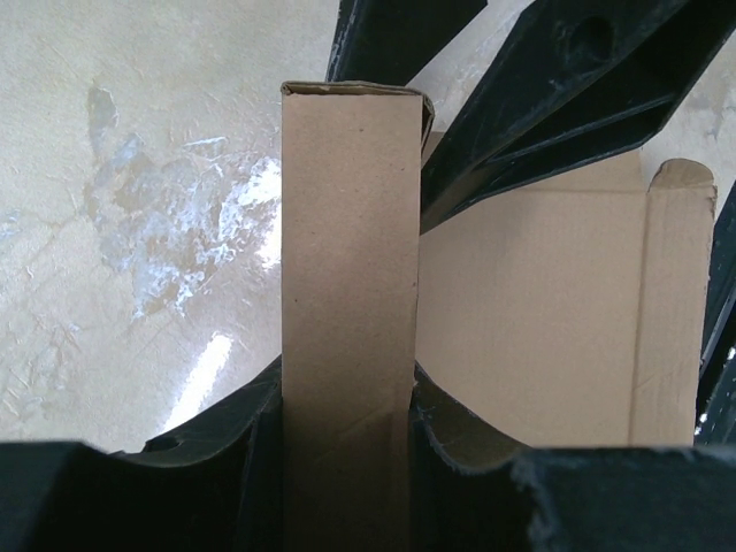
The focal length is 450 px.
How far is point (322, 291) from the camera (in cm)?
9.7
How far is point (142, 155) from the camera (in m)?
0.22
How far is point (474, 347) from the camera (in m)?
0.23
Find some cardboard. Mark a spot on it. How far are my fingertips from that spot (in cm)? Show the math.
Where the fingertips would meet: pixel (350, 353), depth ~ 14.8 cm
Cardboard: pixel (353, 135), depth ~ 9.5 cm
Forward = object depth - fingertip depth = 9.5 - 14.8 = -5.3 cm
Right of the fingertips ~ 0.4 cm
Down from the fingertips ~ -5.5 cm
Total distance = sqrt(forward**2 + right**2 + down**2) = sqrt((-5.3)**2 + 0.4**2 + (-5.5)**2) = 7.6 cm
